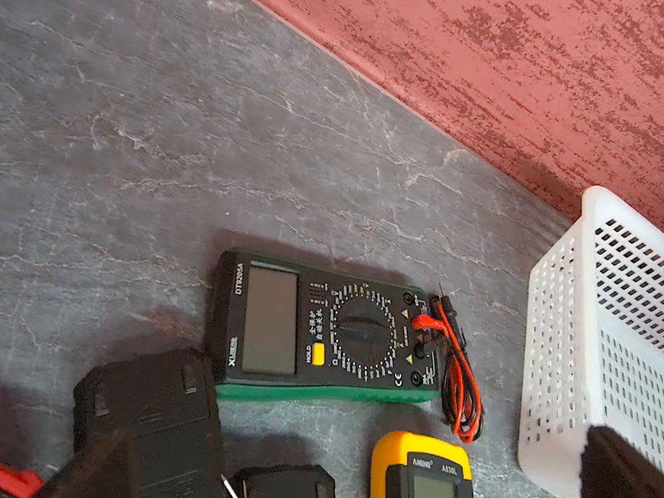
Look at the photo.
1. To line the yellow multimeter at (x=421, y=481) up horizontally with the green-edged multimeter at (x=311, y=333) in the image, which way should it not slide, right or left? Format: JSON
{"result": "right"}
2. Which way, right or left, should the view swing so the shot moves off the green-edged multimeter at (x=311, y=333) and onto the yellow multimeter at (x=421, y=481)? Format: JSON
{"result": "right"}
